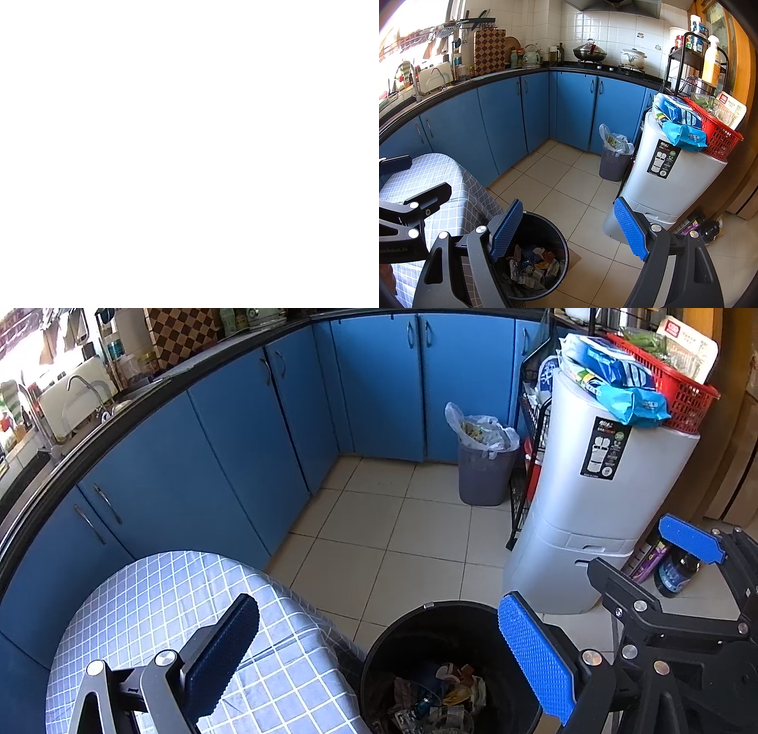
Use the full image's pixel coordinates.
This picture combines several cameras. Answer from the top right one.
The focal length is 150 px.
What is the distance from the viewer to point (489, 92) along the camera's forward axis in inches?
28.35

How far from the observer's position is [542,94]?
1.168 metres

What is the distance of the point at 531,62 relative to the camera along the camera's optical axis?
117.9cm

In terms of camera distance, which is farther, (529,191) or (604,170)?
(604,170)

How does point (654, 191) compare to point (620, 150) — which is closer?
point (654, 191)

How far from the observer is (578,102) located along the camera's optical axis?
1.163 m

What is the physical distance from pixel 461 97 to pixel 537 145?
2.949 feet

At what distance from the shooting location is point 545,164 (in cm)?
128.4

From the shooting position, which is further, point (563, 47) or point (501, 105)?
point (563, 47)

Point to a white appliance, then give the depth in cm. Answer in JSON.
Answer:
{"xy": [663, 180], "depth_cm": 42.9}

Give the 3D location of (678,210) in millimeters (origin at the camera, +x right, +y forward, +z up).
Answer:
(465, 458, -204)

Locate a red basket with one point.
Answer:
[720, 135]

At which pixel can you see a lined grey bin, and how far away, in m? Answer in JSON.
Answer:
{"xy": [612, 156], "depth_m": 1.009}

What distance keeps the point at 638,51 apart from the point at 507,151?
1.378 meters

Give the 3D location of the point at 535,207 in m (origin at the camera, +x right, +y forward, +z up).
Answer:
(-0.222, 0.937, -0.312)

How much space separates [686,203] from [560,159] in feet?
3.536

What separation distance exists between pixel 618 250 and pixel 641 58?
4.732 feet

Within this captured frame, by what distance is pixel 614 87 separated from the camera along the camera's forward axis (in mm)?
952

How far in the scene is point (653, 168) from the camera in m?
0.431

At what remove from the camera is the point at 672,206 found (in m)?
0.467
